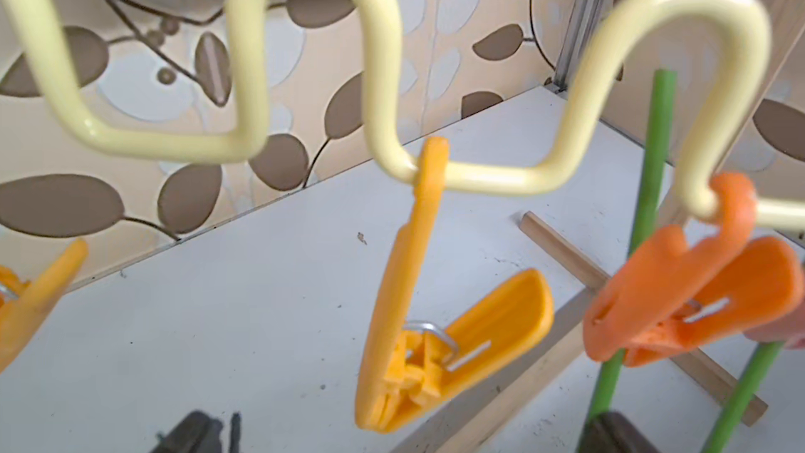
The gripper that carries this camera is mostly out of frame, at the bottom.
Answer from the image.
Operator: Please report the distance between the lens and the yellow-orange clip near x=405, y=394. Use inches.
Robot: 4.6 inches.
